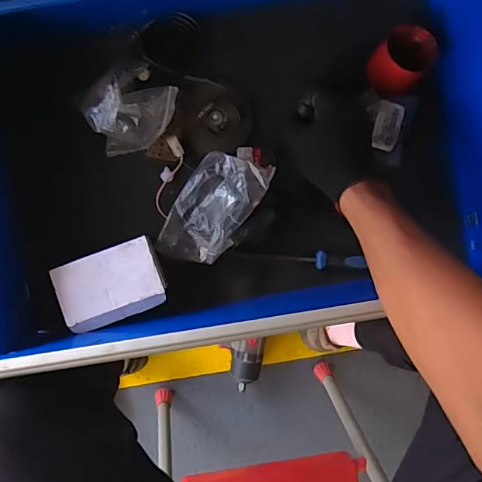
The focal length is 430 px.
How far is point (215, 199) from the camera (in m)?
0.51
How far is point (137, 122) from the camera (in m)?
0.49
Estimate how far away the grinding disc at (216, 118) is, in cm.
55.6
